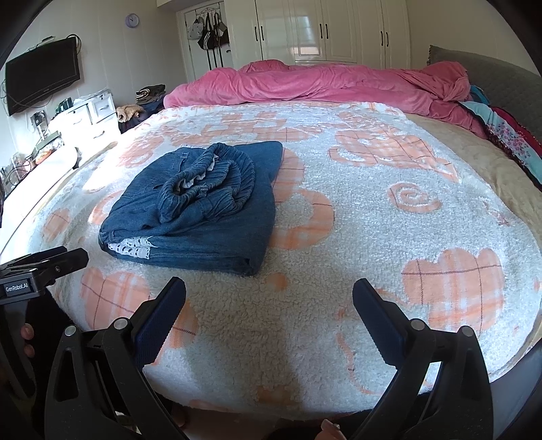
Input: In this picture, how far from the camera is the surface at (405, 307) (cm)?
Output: 12.2
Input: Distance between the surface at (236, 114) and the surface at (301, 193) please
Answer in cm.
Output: 47.7
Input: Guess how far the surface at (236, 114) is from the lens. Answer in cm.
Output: 58.0
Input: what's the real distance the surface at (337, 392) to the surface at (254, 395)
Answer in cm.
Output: 5.4
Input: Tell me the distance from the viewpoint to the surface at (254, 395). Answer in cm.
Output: 10.0
